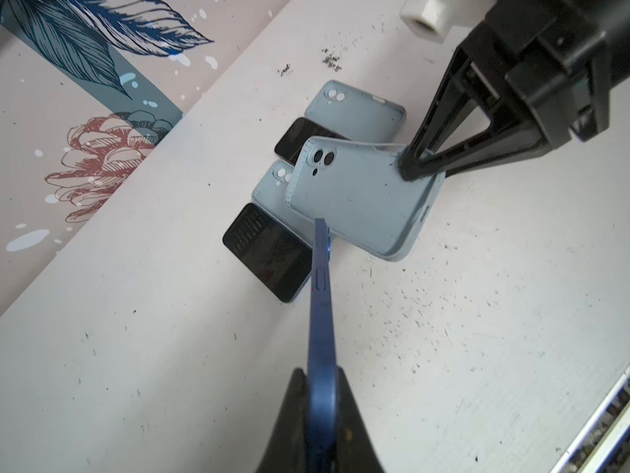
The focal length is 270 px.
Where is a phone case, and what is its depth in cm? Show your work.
Location: (372, 208)
Edges: (339, 235), (382, 144)
Apparent size = sqrt((382 - 339)^2 + (235 - 144)^2) = 101 px
Physical size: about 7.7 cm
Depth = focal length * physical size / apparent size = 270 * 7.7 / 101 = 20.6 cm
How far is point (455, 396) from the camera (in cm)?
25.2
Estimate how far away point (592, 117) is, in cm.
13.9
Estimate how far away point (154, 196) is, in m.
0.506
